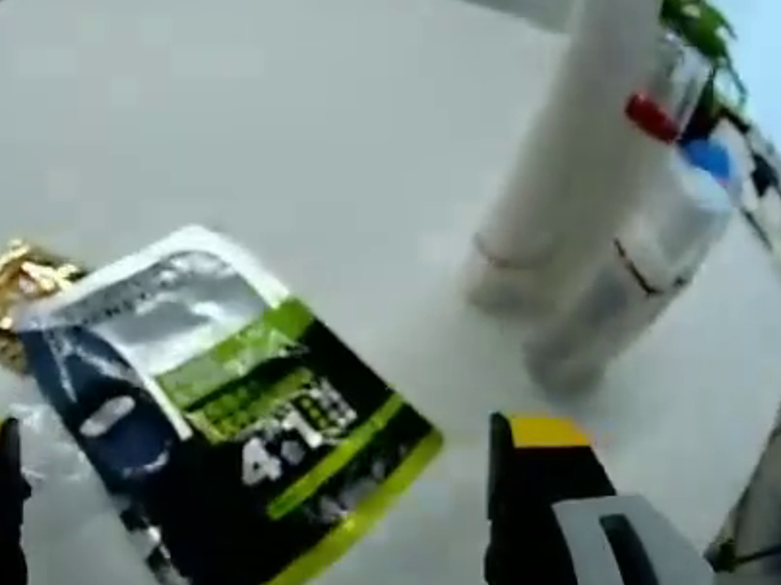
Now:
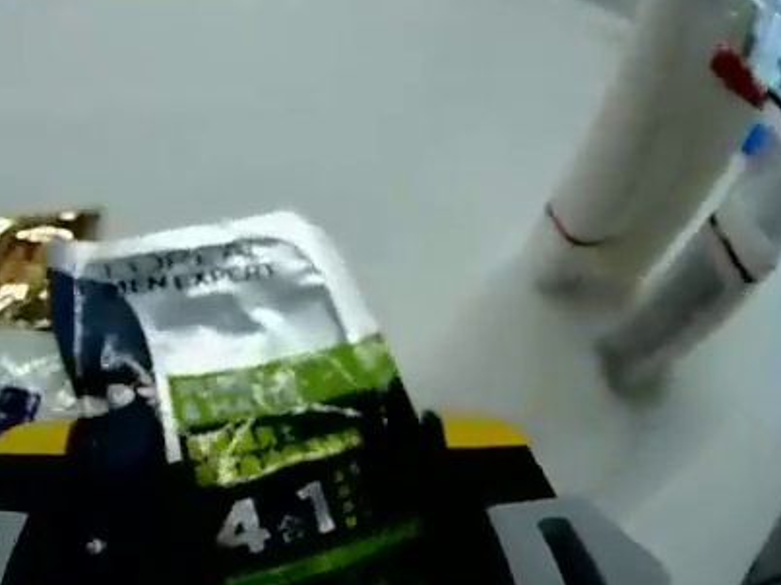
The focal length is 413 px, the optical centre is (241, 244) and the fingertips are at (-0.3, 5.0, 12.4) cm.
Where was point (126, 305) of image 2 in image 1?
[94, 335]
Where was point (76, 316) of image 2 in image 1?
[55, 356]
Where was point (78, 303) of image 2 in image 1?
[53, 346]
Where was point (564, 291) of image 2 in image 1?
[494, 303]
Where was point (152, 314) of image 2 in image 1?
[118, 336]
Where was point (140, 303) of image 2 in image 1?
[105, 330]
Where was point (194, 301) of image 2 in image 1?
[146, 315]
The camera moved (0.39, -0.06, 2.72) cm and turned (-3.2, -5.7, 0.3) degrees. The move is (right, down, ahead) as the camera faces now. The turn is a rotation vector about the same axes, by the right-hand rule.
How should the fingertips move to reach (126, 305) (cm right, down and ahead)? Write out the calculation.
Match in image 1: (94, 335)
Lens distortion: too large to triangulate
Depth: about 14.1 cm
Right of the camera = (x - centre x) * depth / focal length = (126 - 241) * 14.1 / 413 = -3.9 cm
Down from the camera = (y - centre y) * depth / focal length = (305 - 244) * 14.1 / 413 = 2.1 cm
From the fingertips = (right, down, depth) - fingertips = (-3.9, 2.1, 14.1) - (-0.3, 5.0, 12.4) = (-3.6, -2.9, 1.7) cm
Between the fingers? no
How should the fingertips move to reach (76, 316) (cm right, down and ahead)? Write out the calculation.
Match in image 1: (55, 356)
Lens distortion: too large to triangulate
Depth: about 13.9 cm
Right of the camera: about -6.0 cm
Down from the camera: about 2.6 cm
From the fingertips = (right, down, depth) - fingertips = (-6.0, 2.6, 13.9) - (-0.3, 5.0, 12.4) = (-5.7, -2.4, 1.5) cm
Between the fingers? no
